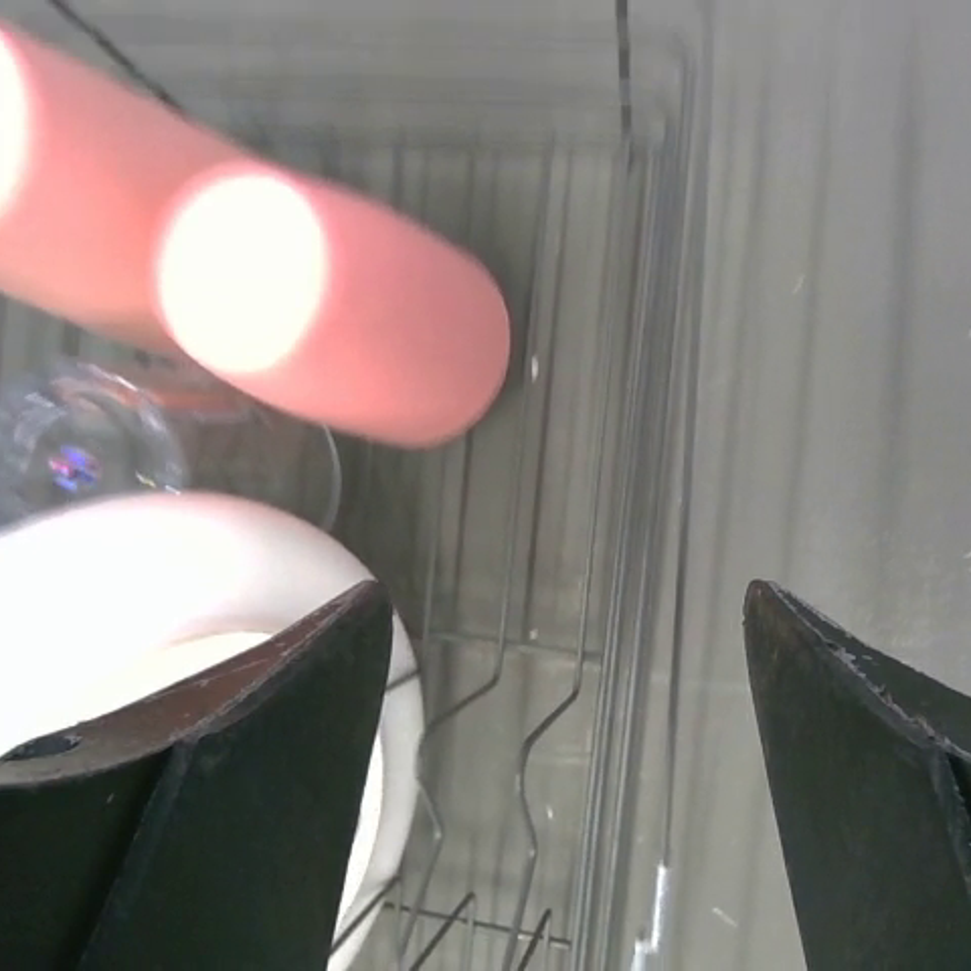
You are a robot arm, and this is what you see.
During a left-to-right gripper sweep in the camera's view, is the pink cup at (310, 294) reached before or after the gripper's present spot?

before

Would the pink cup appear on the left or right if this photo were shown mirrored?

right

